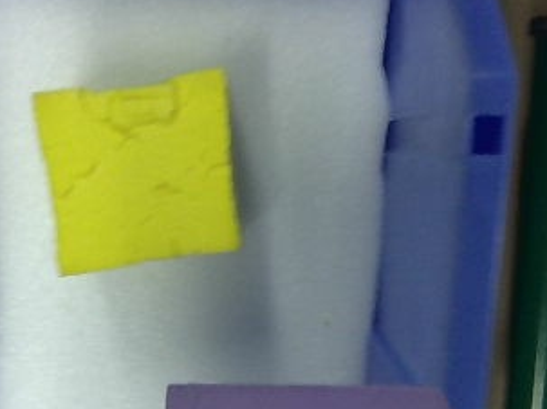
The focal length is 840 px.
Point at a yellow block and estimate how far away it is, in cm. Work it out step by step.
Location: (139, 163)
Endpoints: (51, 184), (230, 157)
Apparent span = √((230 − 51)² + (184 − 157)²) = 181 px
Physical span ≈ 6.4 cm
Distance from the camera = focal length × physical span / apparent span = 840 × 6.4 / 181 = 29.7 cm
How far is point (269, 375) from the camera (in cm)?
33.4
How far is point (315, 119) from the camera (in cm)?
32.1
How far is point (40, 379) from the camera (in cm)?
33.5
